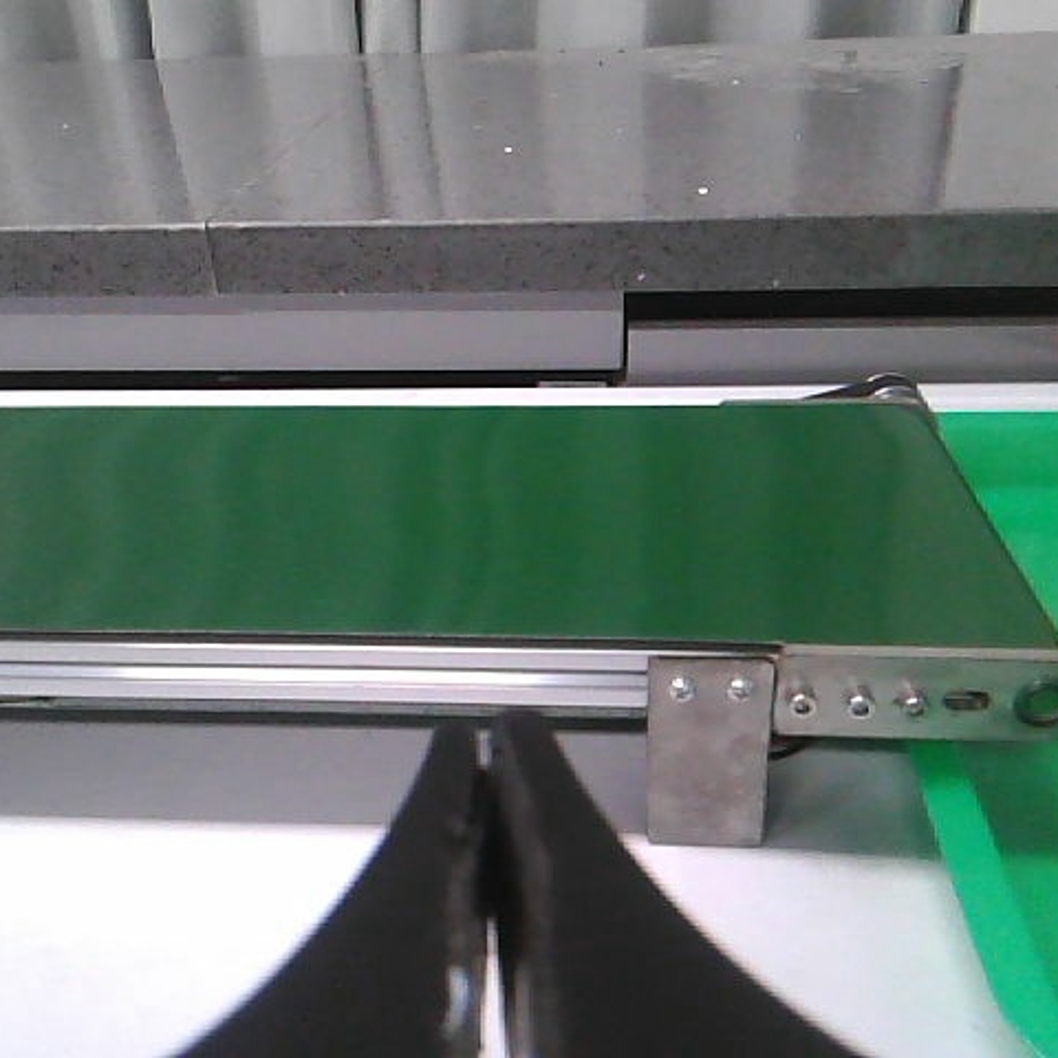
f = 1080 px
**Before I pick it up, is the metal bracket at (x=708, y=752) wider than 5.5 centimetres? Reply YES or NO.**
NO

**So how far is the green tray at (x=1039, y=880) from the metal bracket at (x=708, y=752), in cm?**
9.8 centimetres

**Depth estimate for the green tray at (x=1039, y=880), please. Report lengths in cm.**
30.5 centimetres

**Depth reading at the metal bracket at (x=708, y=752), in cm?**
30.5 centimetres

